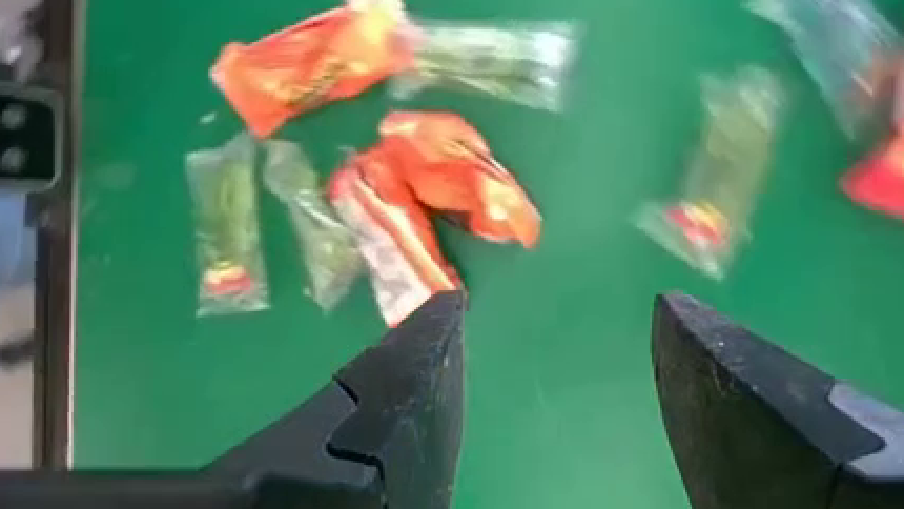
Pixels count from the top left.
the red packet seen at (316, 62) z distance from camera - 28.0 cm.
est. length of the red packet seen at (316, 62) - 8.0 cm.
